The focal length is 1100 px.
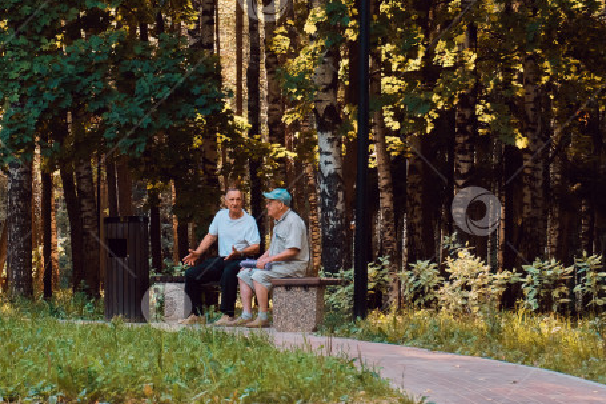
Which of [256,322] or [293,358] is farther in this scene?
[256,322]

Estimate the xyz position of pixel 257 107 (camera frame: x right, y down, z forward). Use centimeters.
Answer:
(-110, -229, 2675)

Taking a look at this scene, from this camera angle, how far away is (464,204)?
21914 mm

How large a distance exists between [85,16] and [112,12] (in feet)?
10.5

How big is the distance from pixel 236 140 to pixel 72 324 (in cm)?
764

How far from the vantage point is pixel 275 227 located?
45.7ft

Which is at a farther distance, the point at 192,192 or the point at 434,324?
the point at 192,192

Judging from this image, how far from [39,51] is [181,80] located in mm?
2477

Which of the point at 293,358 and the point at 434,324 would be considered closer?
the point at 293,358

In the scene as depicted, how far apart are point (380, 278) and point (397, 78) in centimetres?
747

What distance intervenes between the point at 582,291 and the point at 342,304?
137 inches

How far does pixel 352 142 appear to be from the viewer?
81.6ft

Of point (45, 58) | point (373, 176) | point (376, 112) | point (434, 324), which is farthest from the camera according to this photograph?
point (373, 176)

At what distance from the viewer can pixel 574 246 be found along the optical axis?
116ft

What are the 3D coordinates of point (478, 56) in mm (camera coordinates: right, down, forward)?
(3388, -2802, 21596)

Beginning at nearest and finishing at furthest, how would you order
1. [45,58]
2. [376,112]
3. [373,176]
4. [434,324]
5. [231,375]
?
[231,375]
[434,324]
[45,58]
[376,112]
[373,176]

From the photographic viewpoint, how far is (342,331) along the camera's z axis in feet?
44.3

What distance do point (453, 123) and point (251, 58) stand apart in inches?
217

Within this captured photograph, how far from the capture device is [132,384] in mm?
7995

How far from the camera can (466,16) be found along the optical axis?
21.0 m

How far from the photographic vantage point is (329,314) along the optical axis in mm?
14928

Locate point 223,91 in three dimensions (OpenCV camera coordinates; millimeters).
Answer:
(-1284, -1774, 17701)

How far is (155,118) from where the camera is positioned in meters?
17.0
